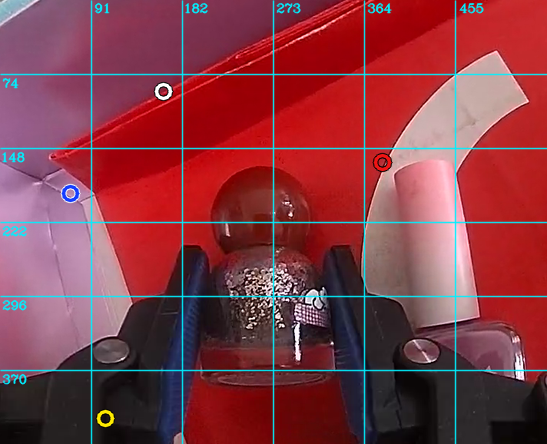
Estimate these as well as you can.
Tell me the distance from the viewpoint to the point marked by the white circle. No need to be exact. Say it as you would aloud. five inches
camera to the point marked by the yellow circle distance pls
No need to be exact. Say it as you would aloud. three inches
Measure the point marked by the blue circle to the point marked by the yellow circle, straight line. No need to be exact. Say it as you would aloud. four inches
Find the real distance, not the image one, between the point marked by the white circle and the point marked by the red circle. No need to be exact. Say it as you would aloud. three inches
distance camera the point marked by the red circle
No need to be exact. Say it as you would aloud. five inches
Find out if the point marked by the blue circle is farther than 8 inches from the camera no
